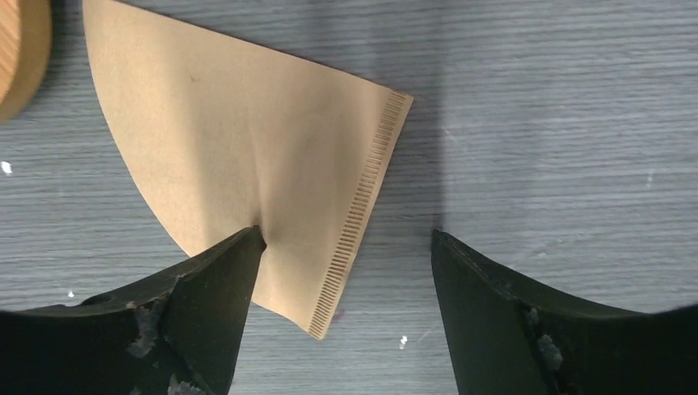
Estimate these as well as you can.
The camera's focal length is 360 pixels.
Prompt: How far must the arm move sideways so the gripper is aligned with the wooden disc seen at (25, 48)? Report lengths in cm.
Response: left: 9.3 cm

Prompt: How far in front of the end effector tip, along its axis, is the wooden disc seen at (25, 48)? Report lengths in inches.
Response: approx. 0.7 in

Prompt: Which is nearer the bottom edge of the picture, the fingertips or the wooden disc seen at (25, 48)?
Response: the fingertips

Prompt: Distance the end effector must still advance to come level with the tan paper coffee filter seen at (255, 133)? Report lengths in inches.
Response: approx. 0.9 in

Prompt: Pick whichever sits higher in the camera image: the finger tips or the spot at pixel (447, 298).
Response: the finger tips

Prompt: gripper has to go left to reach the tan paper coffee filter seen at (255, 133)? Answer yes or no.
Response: yes

